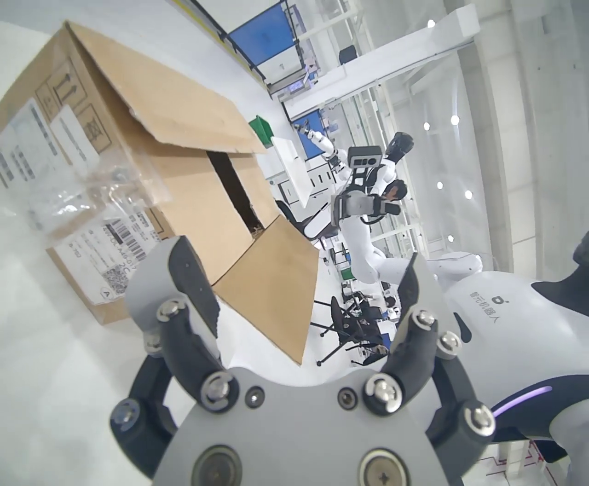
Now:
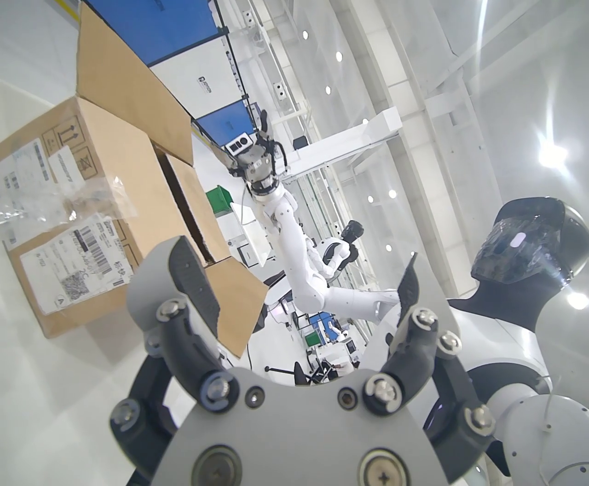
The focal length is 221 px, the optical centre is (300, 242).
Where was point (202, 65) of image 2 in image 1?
out of view
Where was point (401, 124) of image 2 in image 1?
[478, 27]
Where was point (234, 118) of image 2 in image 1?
[271, 28]
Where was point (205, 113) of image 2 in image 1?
[238, 26]
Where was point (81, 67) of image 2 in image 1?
out of view
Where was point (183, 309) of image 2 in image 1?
on the gripper
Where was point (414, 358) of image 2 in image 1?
on the gripper
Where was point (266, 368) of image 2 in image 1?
hidden
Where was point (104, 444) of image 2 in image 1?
[174, 412]
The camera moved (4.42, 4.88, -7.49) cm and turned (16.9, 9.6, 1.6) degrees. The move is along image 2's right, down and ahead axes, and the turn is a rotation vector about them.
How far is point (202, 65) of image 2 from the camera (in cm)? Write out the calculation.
In image 1: out of view, so can't triangulate
Estimated depth: about 263.5 cm
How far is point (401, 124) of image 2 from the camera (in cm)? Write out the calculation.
In image 1: (478, 27)
Lens distortion: too large to triangulate
Estimated depth: about 424.9 cm
